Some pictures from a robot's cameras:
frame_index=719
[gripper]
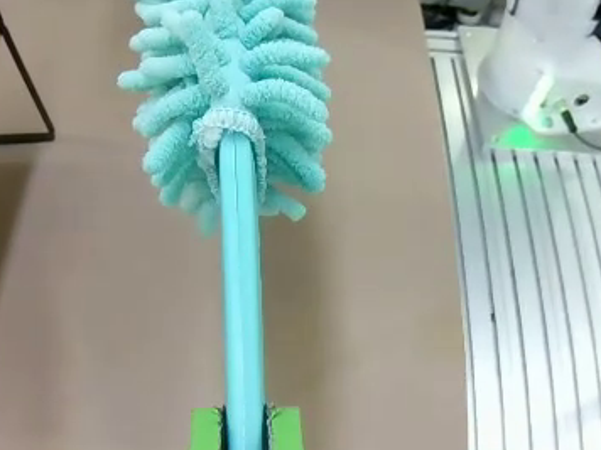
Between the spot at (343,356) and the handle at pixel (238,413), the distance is 35 cm.
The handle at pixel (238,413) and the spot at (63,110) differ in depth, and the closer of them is the handle at pixel (238,413).
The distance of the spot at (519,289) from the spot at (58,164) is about 51 cm.
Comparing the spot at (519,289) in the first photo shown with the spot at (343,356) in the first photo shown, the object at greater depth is the spot at (519,289) in the first photo shown.
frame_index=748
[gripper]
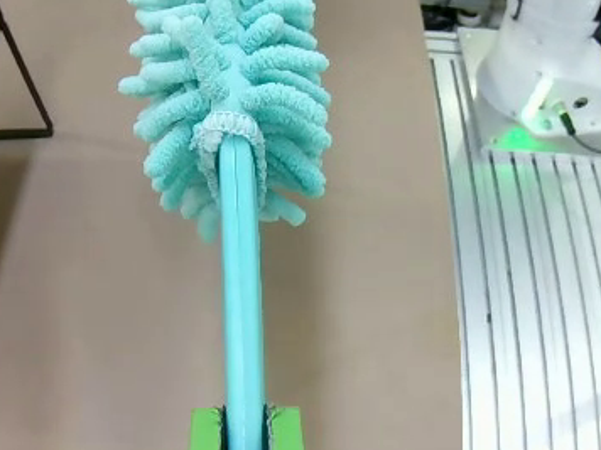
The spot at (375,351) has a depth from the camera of 48 cm.
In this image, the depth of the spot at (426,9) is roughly 202 cm.
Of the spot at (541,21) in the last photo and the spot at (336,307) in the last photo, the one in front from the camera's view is the spot at (336,307) in the last photo.
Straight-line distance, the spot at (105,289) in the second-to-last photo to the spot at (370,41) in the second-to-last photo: 40 cm.
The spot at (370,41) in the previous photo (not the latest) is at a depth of 68 cm.
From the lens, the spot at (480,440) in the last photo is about 57 cm away.
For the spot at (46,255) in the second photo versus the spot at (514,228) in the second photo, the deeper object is the spot at (514,228) in the second photo.
